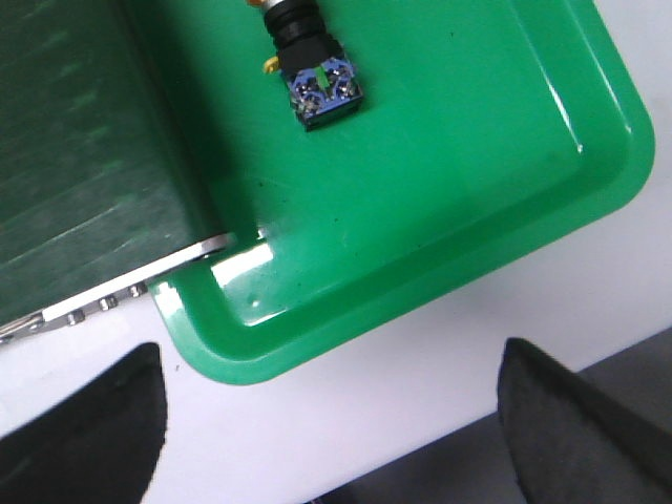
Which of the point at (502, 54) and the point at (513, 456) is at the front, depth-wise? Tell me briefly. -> I'd say the point at (513, 456).
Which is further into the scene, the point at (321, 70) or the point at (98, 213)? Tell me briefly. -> The point at (321, 70) is the farther one.
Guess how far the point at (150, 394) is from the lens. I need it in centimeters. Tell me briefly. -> It's roughly 10.2 centimeters from the lens.
